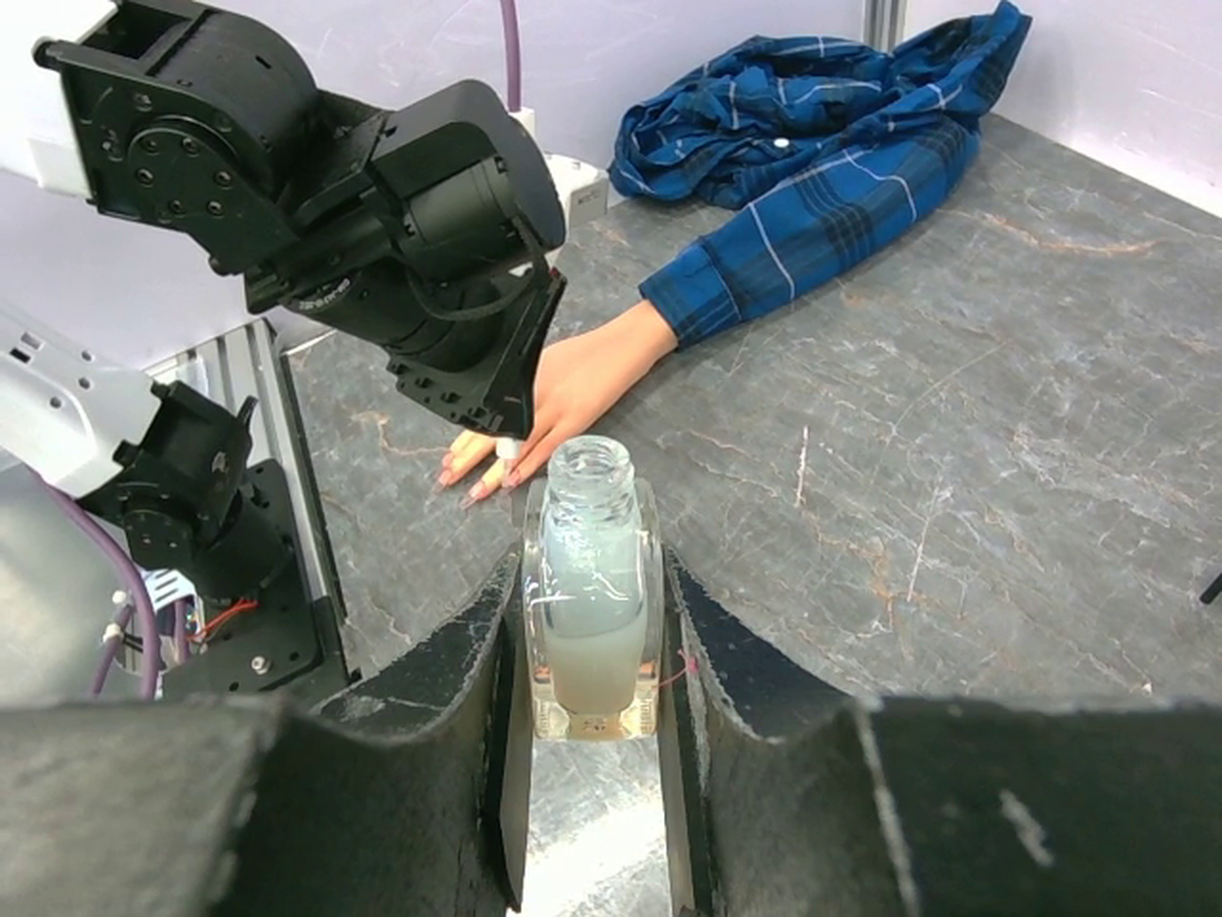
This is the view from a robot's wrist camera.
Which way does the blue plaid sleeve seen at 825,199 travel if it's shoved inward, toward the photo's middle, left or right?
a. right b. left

b

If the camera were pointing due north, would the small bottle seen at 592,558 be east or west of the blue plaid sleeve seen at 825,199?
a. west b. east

a

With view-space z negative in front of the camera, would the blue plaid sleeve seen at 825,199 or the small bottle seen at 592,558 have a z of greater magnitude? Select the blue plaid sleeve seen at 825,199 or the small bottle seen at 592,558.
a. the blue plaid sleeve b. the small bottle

a

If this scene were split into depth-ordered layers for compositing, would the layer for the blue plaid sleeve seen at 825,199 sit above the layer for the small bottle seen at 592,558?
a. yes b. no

b

